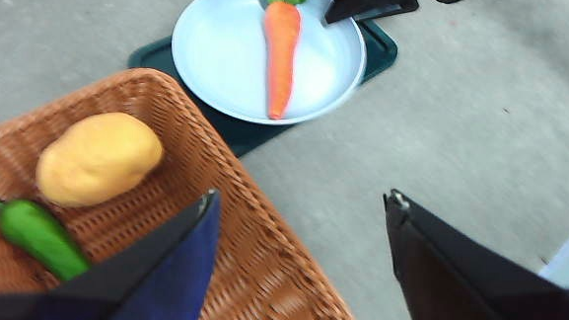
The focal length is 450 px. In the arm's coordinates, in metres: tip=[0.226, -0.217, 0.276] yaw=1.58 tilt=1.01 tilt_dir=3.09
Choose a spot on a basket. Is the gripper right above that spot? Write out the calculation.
Basket: at (229, 204)
Going straight down, the gripper lands: below the picture
Gap right in the picture ≈ -0.040 m
Gap up in the picture ≈ 0.111 m
Picture right, in the arm's axes = (cos(yaw), sin(yaw)) = (cos(1.58), sin(1.58)) = (-0.009, 1.000)
Picture up, in the arm's axes = (-sin(yaw), cos(yaw)) = (-1.000, -0.009)
Move = gap right * picture right + gap up * picture up = -0.040 * (-0.009, 1.000) + 0.111 * (-1.000, -0.009) = (-0.111, -0.041) m
New position = tip + move = (0.226, -0.217) + (-0.111, -0.041) = (0.115, -0.258) m
Distance to move = sqrt((-0.111)^2 + (-0.041)^2) = 0.118 m
Lined up (within 0.02 m)? 0.118 >= 0.02, so no
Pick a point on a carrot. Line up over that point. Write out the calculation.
Carrot: at (282, 55)
Going straight down, the gripper lands: below the picture
Gap right in the picture ≈ -0.001 m
Gap up in the picture ≈ 0.293 m
Picture right, in the arm's axes = (cos(yaw), sin(yaw)) = (cos(1.58), sin(1.58)) = (-0.009, 1.000)
Picture up, in the arm's axes = (-sin(yaw), cos(yaw)) = (-1.000, -0.009)
Move = gap right * picture right + gap up * picture up = -0.001 * (-0.009, 1.000) + 0.293 * (-1.000, -0.009) = (-0.293, -0.004) m
New position = tip + move = (0.226, -0.217) + (-0.293, -0.004) = (-0.067, -0.221) m
Distance to move = sqrt((-0.293)^2 + (-0.004)^2) = 0.293 m
Lined up before the move (within 0.02 m)? 0.293 >= 0.02, so no
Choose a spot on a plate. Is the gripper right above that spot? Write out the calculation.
Plate: at (219, 55)
Going straight down, the gripper lands: below the picture
Gap right in the picture ≈ -0.070 m
Gap up in the picture ≈ 0.303 m
Picture right, in the arm's axes = (cos(yaw), sin(yaw)) = (cos(1.58), sin(1.58)) = (-0.009, 1.000)
Picture up, in the arm's axes = (-sin(yaw), cos(yaw)) = (-1.000, -0.009)
Move = gap right * picture right + gap up * picture up = -0.070 * (-0.009, 1.000) + 0.303 * (-1.000, -0.009) = (-0.302, -0.073) m
New position = tip + move = (0.226, -0.217) + (-0.302, -0.073) = (-0.076, -0.290) m
Distance to move = sqrt((-0.302)^2 + (-0.073)^2) = 0.311 m
Lined up (within 0.02 m)? 0.311 >= 0.02, so no
